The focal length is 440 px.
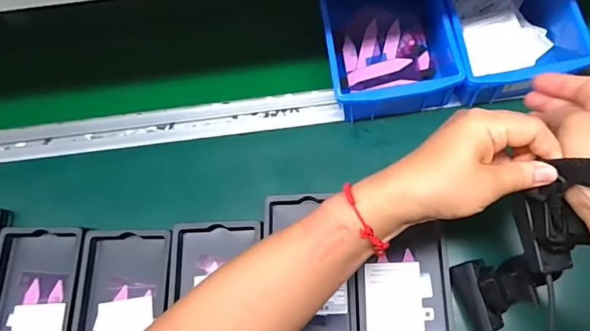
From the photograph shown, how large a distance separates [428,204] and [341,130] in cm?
23.2

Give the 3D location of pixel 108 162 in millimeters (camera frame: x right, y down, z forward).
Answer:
(-205, 0, 536)

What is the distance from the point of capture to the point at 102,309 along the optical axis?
1.526 ft

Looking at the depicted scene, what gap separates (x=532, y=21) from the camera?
1.676ft

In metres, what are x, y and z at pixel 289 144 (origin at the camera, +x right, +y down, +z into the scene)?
(-0.003, -0.022, 0.517)

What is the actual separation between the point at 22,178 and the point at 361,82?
0.384m

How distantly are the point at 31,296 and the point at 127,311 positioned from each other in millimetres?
100

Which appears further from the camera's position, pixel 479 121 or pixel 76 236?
pixel 76 236

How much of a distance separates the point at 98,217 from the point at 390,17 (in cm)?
40.4

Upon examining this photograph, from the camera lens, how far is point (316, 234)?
304 mm

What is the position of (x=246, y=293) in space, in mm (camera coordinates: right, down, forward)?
(-31, 88, 301)

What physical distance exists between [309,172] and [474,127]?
249 mm

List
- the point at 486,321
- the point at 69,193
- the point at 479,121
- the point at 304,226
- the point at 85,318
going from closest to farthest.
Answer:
the point at 479,121, the point at 304,226, the point at 486,321, the point at 85,318, the point at 69,193

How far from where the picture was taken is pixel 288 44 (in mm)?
909

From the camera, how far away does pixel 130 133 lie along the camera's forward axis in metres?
0.549

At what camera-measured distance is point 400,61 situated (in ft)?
1.610

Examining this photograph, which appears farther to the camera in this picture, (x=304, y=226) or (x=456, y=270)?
(x=456, y=270)

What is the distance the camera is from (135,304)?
472 mm

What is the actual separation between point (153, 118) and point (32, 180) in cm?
14.2

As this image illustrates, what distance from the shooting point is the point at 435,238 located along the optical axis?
43.9 cm

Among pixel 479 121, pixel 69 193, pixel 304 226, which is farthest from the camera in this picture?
pixel 69 193

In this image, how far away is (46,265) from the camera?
1.614ft

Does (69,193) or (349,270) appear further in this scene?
(69,193)
